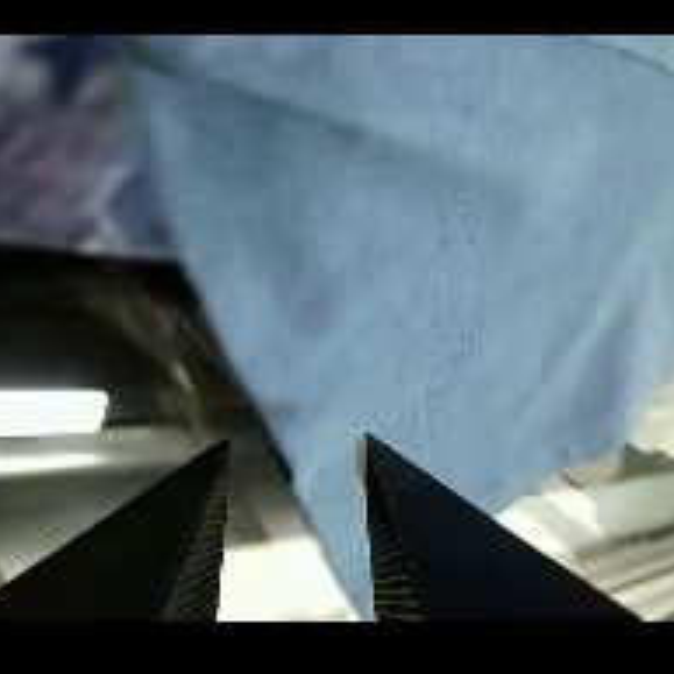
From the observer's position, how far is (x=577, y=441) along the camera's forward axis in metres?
0.351

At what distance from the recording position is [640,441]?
0.383 meters

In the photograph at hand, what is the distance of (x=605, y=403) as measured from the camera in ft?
1.150

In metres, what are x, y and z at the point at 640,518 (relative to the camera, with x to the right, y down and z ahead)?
(0.146, 0.088, 0.413)

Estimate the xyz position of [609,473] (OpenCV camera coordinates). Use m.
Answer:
(0.120, 0.060, 0.376)

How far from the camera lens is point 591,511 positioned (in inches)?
14.92

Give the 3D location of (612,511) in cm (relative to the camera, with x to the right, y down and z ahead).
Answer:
(12.6, 8.0, 39.2)

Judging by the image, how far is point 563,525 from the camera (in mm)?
372

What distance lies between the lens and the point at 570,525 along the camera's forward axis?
0.376m

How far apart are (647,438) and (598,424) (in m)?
0.045

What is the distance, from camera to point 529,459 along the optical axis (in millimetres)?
336

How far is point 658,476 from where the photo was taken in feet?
1.313

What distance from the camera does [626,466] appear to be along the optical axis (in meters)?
0.382
